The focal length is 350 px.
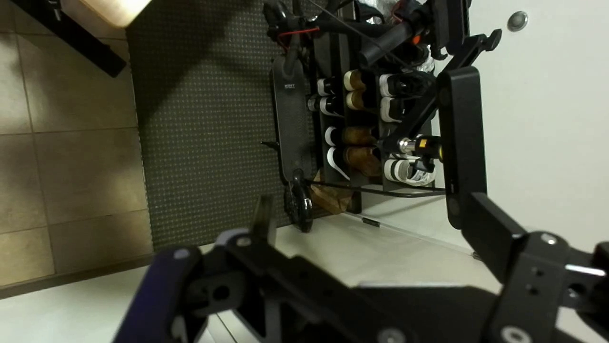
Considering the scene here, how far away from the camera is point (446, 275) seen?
1224mm

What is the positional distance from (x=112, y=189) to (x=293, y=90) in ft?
3.09

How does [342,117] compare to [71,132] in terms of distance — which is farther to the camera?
[342,117]

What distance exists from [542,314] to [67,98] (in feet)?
5.32

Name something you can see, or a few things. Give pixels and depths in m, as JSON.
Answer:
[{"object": "scooter", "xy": [291, 119], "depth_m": 1.783}]

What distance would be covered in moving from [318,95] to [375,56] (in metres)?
1.06

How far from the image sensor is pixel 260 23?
1741 mm

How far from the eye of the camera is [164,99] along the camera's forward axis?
60.08 inches

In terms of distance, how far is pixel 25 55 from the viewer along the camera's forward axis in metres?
1.26

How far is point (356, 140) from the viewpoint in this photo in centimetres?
149.7

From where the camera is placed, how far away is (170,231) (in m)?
1.59

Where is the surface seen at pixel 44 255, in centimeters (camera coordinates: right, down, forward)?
(-101.3, 32.1, 135.1)

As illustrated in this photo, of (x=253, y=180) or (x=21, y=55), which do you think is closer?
(x=21, y=55)

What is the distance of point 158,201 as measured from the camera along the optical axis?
1.55m

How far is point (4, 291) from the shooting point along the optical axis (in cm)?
126.8

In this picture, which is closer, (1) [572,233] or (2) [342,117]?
(1) [572,233]

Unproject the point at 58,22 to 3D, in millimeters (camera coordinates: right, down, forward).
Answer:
(-885, -533, 1244)

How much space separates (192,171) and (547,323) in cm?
165.5
